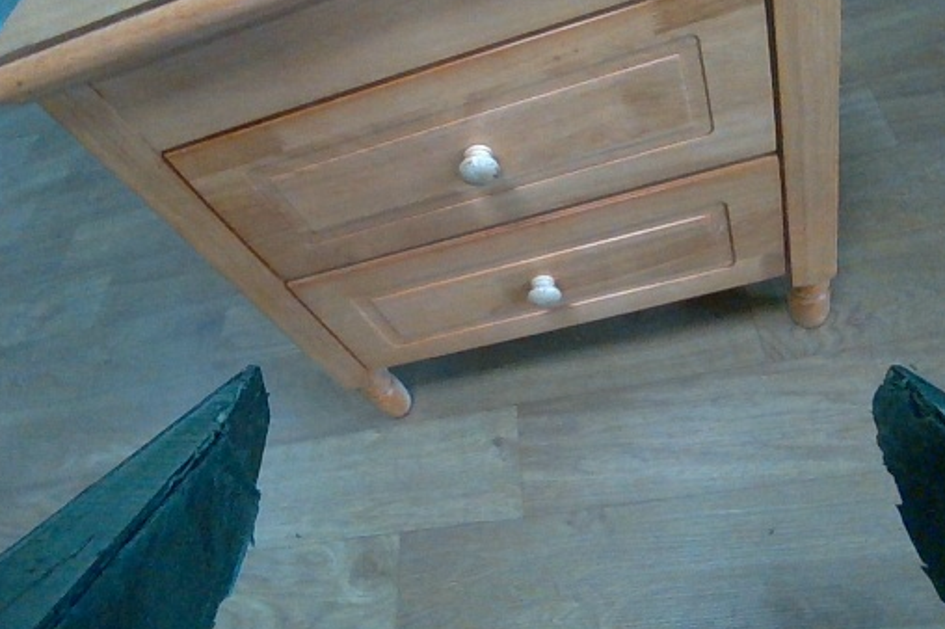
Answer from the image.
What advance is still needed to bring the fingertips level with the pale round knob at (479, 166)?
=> 13in
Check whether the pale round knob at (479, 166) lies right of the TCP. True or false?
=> false
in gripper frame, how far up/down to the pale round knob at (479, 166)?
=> 5in down
